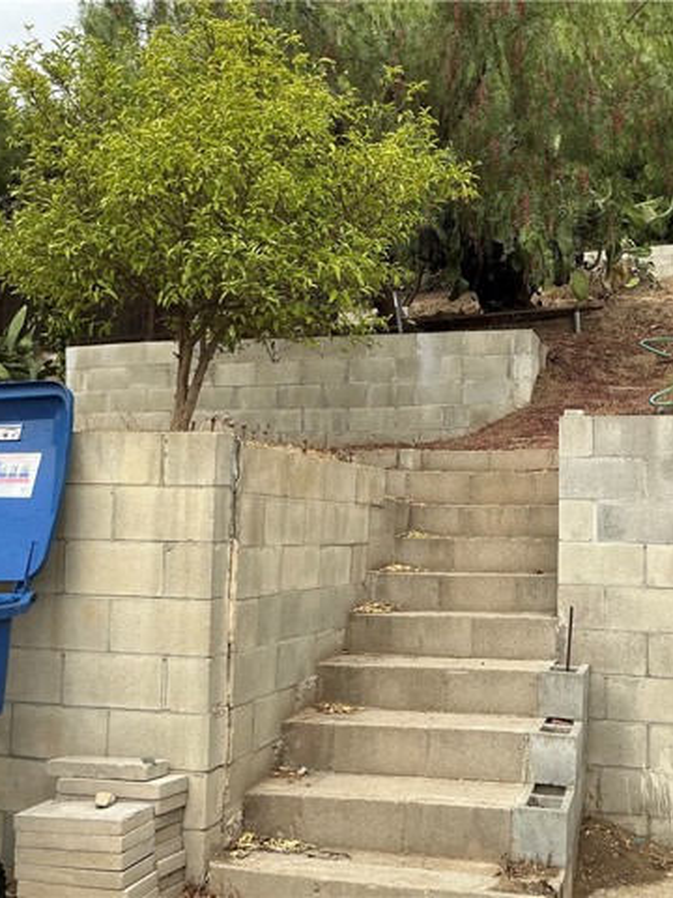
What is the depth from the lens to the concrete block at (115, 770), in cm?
349.0
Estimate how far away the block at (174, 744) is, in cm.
359.3
